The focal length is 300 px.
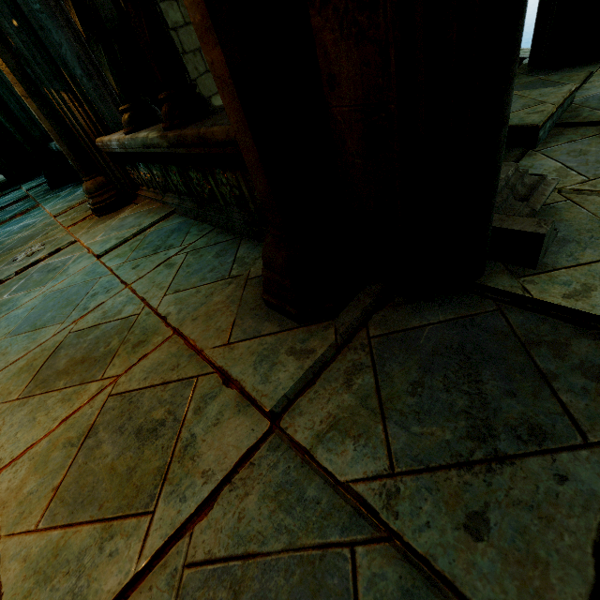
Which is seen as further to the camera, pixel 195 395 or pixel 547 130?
pixel 547 130

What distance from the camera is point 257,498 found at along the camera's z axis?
1025 millimetres

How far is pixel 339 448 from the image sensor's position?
40.9 inches

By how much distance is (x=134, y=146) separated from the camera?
2820mm

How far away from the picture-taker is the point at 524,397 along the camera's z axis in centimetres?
100

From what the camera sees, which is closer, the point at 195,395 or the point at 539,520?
the point at 539,520

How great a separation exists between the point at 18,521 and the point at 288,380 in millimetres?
1184

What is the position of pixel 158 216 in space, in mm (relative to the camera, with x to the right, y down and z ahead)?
(-1539, -915, 3271)

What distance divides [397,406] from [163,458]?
0.94 m

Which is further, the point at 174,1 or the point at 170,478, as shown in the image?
the point at 174,1

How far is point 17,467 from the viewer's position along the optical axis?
1.37 meters

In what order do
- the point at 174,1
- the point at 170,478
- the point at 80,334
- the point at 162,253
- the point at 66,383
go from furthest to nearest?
1. the point at 174,1
2. the point at 162,253
3. the point at 80,334
4. the point at 66,383
5. the point at 170,478

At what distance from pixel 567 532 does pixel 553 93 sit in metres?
2.90

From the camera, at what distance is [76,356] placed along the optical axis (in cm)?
187

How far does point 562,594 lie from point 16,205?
9.64 metres

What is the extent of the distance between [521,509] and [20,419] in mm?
2226

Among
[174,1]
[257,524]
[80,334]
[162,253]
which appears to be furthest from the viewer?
[174,1]

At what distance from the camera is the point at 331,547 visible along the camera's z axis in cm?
88

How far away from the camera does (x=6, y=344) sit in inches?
87.5

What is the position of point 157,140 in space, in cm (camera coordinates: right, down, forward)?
(-112, -126, 237)

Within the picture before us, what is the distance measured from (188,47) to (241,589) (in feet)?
33.6

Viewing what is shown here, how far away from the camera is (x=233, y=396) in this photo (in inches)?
52.1

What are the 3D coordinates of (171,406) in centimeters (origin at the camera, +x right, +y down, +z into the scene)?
(-59, 49, 138)
